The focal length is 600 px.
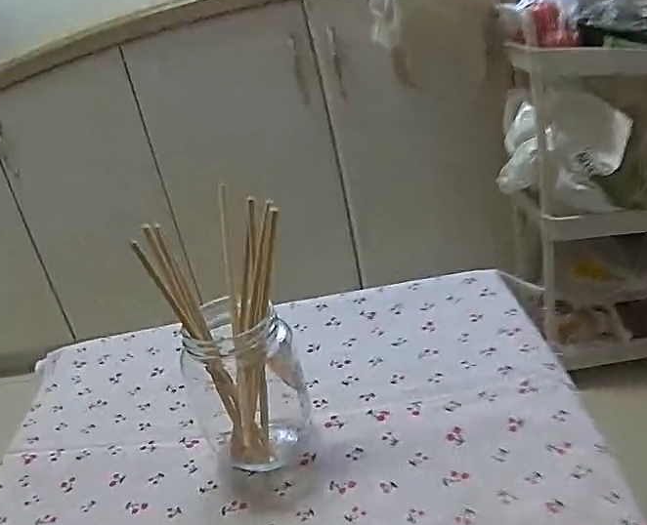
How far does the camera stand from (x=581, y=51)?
81.9 cm

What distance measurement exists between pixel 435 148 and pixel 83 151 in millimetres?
732

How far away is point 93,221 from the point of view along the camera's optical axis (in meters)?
1.31

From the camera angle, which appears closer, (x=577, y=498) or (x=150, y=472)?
(x=577, y=498)

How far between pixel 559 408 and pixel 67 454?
41.8cm

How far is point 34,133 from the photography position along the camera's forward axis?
3.982 feet

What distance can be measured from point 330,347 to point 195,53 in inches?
31.42

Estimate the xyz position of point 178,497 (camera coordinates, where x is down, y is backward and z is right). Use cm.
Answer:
(17.4, -41.6, -10.9)

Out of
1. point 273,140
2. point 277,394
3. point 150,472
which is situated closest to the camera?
point 277,394

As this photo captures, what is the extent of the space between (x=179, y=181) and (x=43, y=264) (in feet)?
1.39

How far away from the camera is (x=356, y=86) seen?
1.13 m

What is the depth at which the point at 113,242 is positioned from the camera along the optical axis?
1.33 meters

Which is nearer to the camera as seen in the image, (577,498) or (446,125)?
(577,498)

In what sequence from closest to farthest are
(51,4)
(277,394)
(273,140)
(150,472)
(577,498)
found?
1. (577,498)
2. (277,394)
3. (150,472)
4. (273,140)
5. (51,4)

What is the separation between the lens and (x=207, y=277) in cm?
136.0

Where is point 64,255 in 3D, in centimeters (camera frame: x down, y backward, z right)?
(-3.8, -134.9, -60.9)

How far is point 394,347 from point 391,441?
0.12 m

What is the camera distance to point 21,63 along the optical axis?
1.14m

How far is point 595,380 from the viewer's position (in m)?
1.07

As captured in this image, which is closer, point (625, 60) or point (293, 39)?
point (625, 60)

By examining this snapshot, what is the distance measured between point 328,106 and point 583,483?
0.93m

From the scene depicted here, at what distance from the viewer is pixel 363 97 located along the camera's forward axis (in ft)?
3.75

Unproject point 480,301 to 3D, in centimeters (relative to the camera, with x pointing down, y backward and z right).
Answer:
(3.4, -58.3, 15.5)
